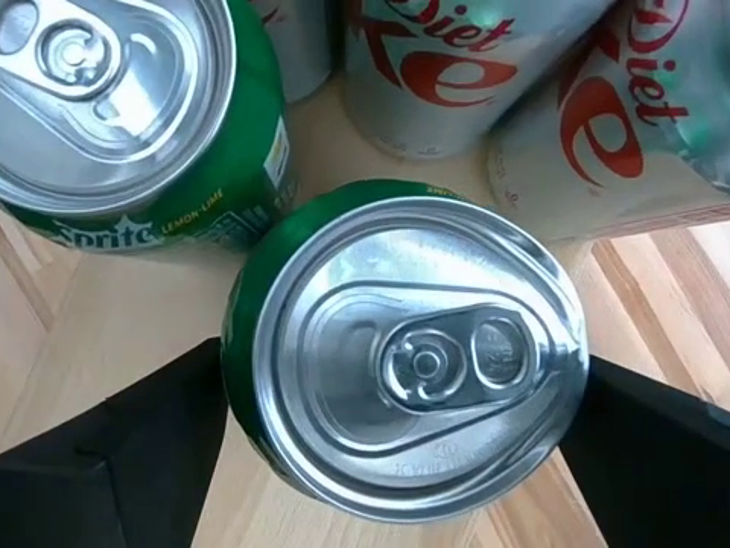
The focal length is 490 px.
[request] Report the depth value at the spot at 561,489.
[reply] That's 362 millimetres.
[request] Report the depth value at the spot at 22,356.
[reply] That's 334 millimetres.
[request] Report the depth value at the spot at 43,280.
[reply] That's 337 millimetres.
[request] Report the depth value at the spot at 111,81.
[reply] That's 79 millimetres.
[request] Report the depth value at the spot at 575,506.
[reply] That's 362 millimetres.
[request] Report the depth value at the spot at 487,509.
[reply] That's 356 millimetres.
